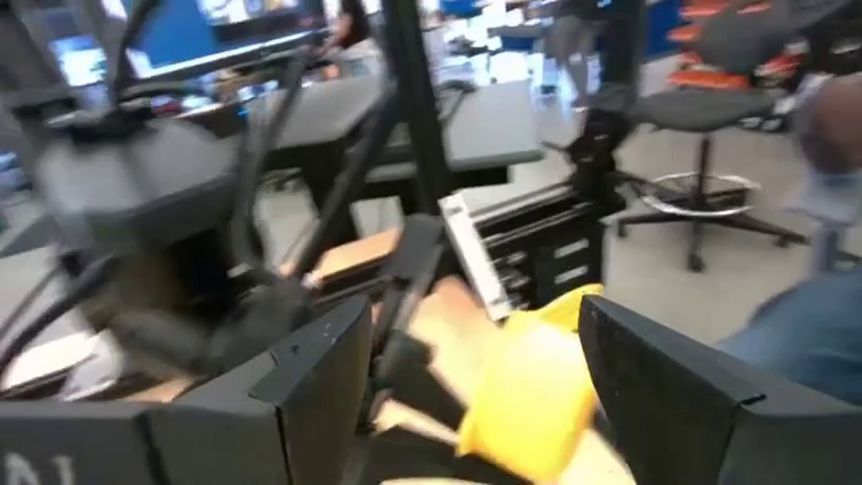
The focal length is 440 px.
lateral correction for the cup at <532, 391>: Right
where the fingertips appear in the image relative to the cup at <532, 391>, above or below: Above
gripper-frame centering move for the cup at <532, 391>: Right: 2.9 centimetres and down: 5.9 centimetres
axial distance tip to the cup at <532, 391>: 4.8 centimetres
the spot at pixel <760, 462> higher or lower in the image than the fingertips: Lower
